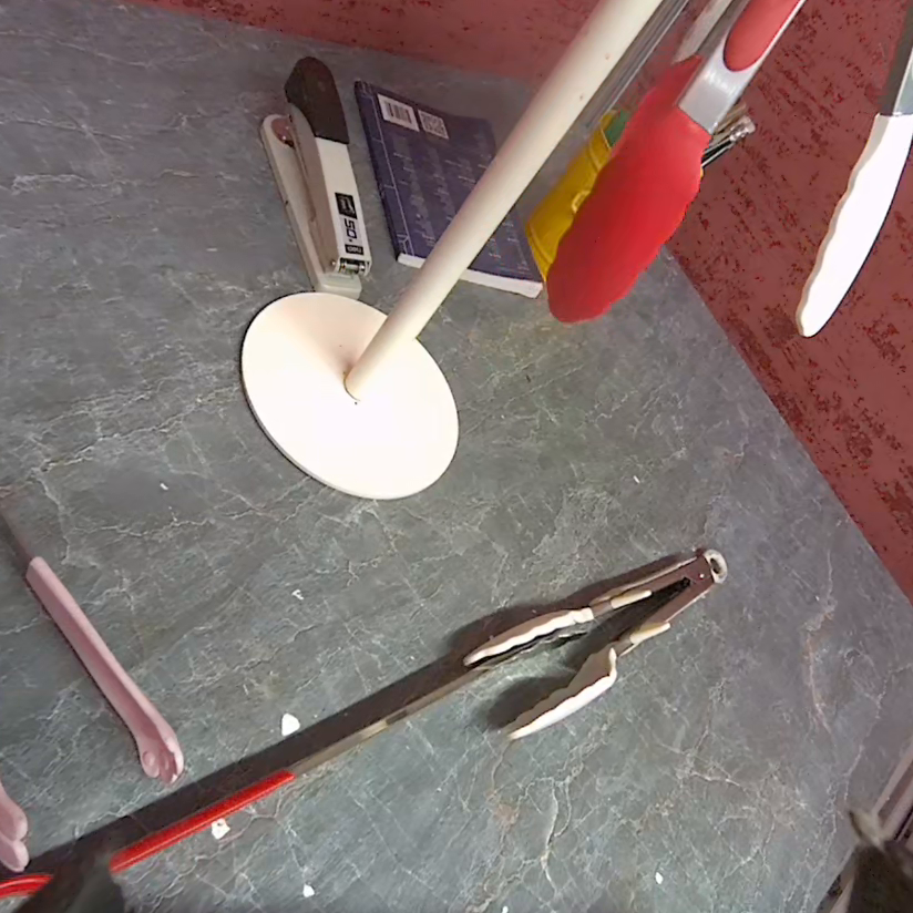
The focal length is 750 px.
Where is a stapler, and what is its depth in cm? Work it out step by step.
Location: (308, 137)
Edge pixels: (288, 81), (359, 294)
Apparent size = √((359 - 288)² + (294 - 81)²) = 225 px
Physical size ≈ 14.3 cm
Depth = focal length × physical size / apparent size = 750 × 14.3 / 225 = 47.7 cm
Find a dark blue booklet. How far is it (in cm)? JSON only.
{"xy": [433, 151], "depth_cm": 62.8}
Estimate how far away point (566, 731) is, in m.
0.417
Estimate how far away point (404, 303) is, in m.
0.400
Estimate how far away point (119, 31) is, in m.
0.500
